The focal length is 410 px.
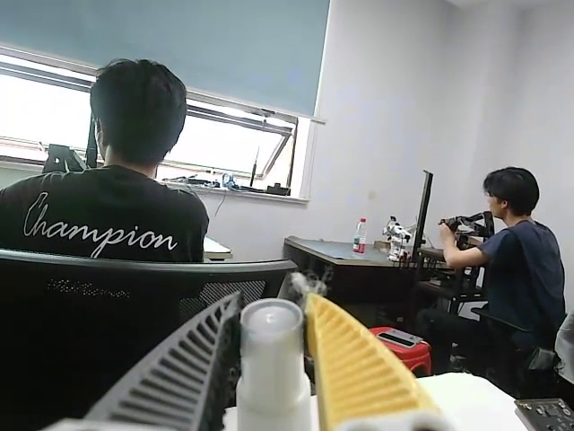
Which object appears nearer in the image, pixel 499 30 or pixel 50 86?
pixel 50 86

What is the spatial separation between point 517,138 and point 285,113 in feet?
5.27

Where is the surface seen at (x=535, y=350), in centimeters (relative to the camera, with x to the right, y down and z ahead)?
(95.1, 51.2, 151.0)

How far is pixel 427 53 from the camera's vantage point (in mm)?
2843

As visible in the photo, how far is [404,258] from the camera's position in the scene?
7.347ft

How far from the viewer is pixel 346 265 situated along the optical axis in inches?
85.94

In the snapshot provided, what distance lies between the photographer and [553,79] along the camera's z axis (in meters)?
2.59

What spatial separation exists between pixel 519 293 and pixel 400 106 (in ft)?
5.27

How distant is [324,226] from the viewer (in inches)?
104.54

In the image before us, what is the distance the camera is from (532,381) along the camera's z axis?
4.991 ft

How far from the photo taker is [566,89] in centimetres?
251.9

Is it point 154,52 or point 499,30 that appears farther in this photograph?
point 499,30

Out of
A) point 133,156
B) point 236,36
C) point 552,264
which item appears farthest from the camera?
point 236,36

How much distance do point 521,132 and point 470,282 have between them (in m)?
1.36

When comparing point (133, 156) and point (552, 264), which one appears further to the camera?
point (552, 264)

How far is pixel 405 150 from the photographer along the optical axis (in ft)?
9.43

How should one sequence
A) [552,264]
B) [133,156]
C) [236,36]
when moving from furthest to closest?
[236,36], [552,264], [133,156]

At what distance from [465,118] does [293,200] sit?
147.2 centimetres

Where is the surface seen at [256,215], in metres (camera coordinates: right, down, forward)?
(-0.136, 0.024, 2.430)

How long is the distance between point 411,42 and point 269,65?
111.7 centimetres

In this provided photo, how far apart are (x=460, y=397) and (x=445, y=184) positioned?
254.4 cm

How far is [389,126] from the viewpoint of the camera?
2789 millimetres

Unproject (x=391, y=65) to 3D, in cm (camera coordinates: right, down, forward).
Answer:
(75.2, -98.0, 273.2)
